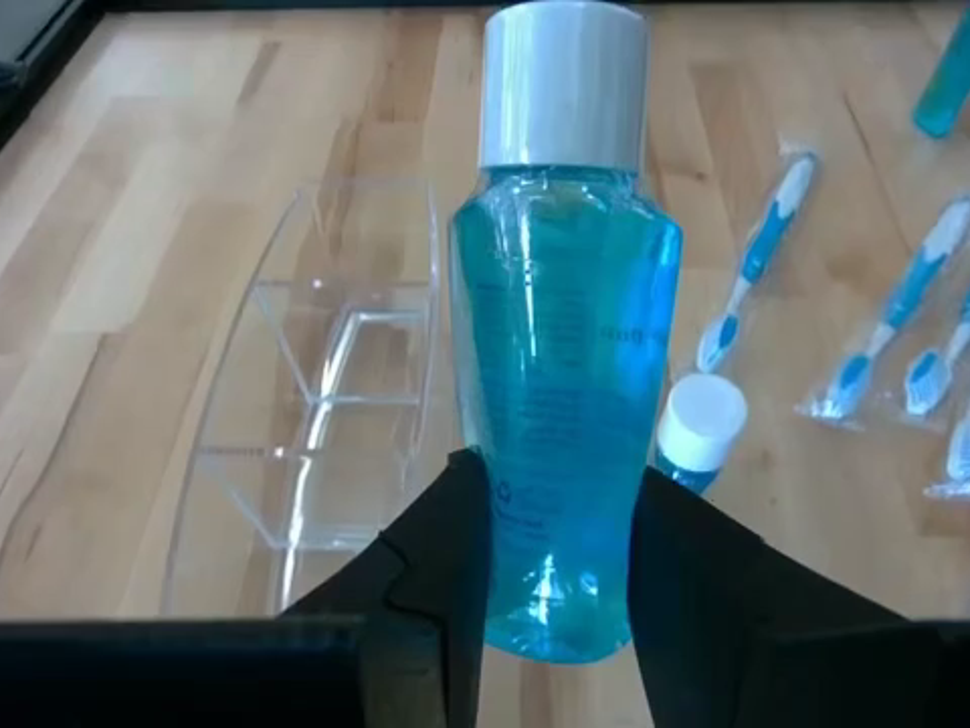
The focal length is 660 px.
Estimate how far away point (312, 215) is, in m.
0.325
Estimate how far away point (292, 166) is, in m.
0.349
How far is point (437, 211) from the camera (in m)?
0.326
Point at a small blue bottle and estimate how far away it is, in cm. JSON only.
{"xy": [562, 243], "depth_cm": 8.8}
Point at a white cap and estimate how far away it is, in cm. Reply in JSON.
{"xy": [562, 87], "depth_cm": 8.8}
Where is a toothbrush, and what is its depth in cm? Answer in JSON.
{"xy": [793, 191], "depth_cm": 33.0}
